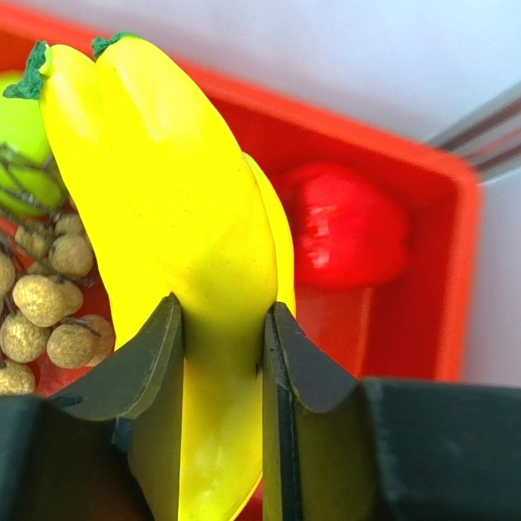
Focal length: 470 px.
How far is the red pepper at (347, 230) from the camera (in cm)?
25.9
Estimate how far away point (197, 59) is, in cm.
27.7
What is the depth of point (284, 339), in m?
0.108
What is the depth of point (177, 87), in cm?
10.6
